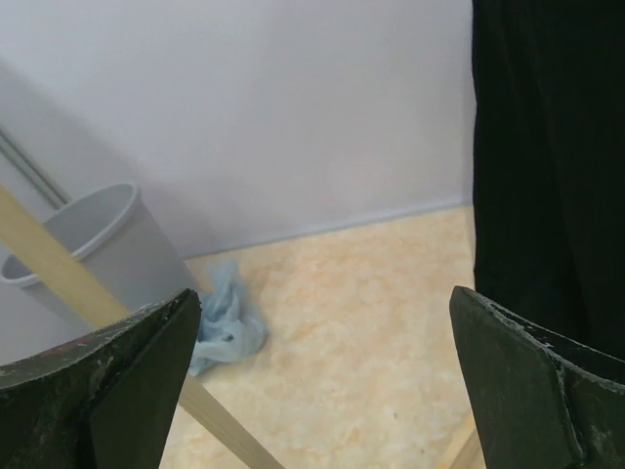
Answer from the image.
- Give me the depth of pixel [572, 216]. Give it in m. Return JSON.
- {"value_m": 0.421}
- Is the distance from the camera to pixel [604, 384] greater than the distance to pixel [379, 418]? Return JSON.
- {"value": false}
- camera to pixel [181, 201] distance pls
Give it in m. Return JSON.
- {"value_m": 0.963}
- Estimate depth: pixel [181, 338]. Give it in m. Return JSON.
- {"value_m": 0.131}
